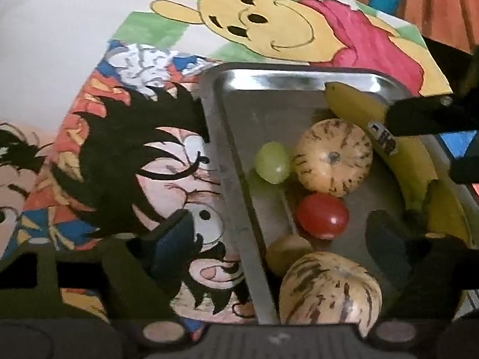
(1) To shove the banana toward the middle of the image, which side of it do you press on, right or left?
(A) right (B) left
Solution: A
(2) If the robot turns its camera a little to the left, does the red tomato seen at (322, 216) move toward the middle of the view?
(A) no (B) yes
Solution: A
(3) Looking at this photo directly, which side of the picture is the banana on, right or left?
(A) right (B) left
Solution: A
(4) With a dark bar growing down from the image's top, would the banana stay uncovered longer than the brown fruit seen at (287, 253)?
(A) yes (B) no
Solution: B
